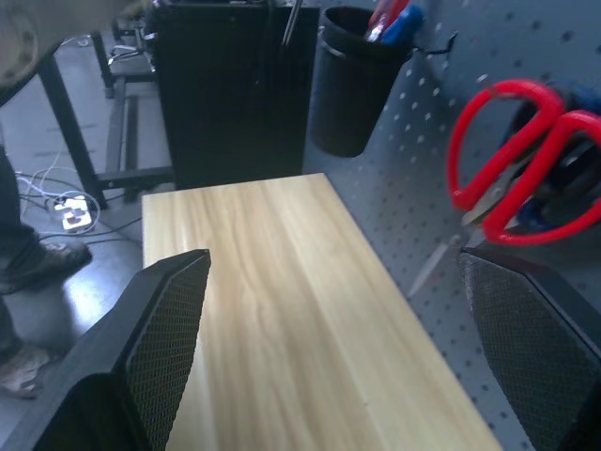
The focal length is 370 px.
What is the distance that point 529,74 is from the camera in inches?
9.36

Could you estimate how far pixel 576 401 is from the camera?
0.062m

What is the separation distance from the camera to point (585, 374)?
0.062 m

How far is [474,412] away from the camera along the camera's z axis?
1.096 ft

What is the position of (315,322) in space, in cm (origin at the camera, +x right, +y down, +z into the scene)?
(2.1, 10.5, 39.9)

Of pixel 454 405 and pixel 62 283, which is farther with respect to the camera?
pixel 62 283

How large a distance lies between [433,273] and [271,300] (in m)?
0.175

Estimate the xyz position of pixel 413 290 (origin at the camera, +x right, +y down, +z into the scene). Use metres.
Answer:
(0.130, 0.073, 0.410)

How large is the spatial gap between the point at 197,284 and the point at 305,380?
29.1 centimetres

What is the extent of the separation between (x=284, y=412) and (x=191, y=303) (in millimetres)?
282

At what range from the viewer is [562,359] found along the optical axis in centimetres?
6.5

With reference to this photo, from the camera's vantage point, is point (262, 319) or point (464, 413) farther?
point (262, 319)

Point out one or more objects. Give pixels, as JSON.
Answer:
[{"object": "scissors", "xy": [517, 178]}, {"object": "dark cabinet", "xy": [225, 85]}]

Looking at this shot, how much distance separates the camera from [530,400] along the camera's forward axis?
0.073 meters

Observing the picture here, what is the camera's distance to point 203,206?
53.4 cm

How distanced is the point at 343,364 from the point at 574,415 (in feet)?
1.050

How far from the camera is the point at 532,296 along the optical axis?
0.073 m

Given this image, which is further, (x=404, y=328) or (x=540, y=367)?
(x=404, y=328)
